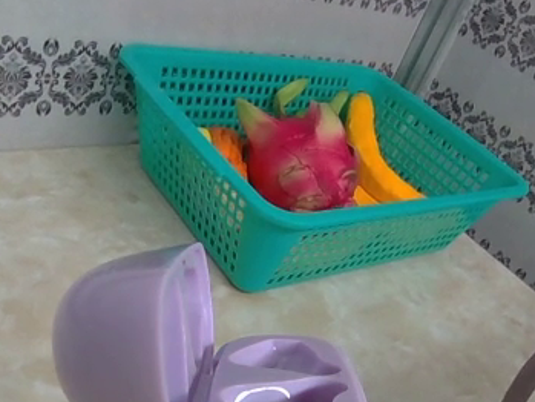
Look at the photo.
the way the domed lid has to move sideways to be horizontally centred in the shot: right.
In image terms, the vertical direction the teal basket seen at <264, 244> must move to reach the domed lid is down.
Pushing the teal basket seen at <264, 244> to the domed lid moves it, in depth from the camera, closer
